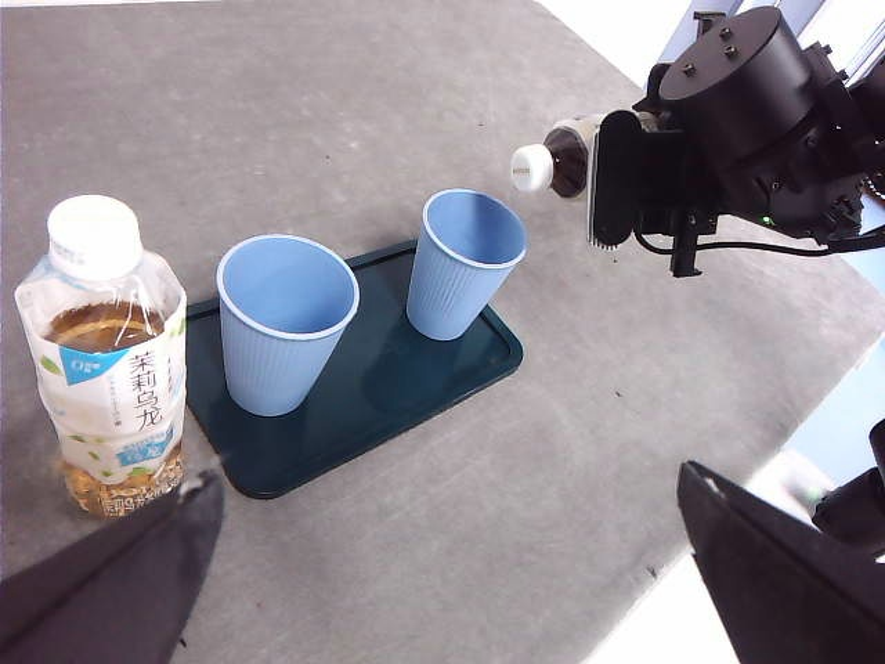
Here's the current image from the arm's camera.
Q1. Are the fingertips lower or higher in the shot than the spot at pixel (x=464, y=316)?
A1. In the shot, the fingertips appear lower than the spot at pixel (x=464, y=316).

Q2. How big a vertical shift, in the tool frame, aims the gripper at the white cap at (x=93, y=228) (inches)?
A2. About 0.9 inches up.

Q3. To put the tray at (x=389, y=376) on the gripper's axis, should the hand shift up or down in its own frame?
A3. The gripper should go down.

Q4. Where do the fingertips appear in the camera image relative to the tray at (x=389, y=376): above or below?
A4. In the camera image, the fingertips are below the tray at (x=389, y=376).

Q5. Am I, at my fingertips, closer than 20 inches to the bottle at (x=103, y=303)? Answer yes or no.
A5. Yes

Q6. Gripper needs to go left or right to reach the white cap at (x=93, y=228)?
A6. My answer: left.

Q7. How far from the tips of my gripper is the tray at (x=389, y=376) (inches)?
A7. 15.4 inches.

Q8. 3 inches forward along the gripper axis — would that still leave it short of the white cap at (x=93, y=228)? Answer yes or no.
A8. Yes

